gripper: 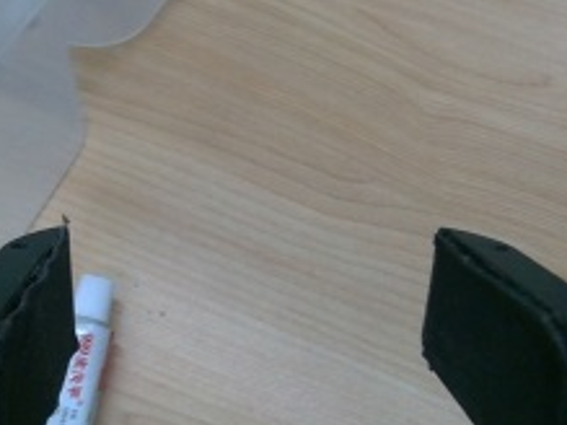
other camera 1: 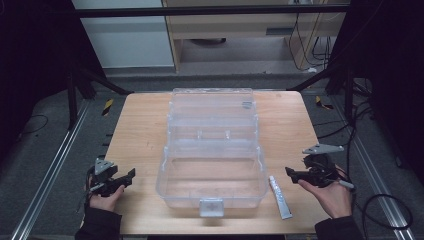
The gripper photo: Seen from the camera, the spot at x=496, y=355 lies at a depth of 9 cm.
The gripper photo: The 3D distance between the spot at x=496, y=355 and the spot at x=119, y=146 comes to 19 cm.
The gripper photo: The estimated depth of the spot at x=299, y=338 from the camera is 22 cm.
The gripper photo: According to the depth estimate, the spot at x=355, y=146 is 26 cm from the camera.
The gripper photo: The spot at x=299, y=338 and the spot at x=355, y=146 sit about 9 cm from each other.
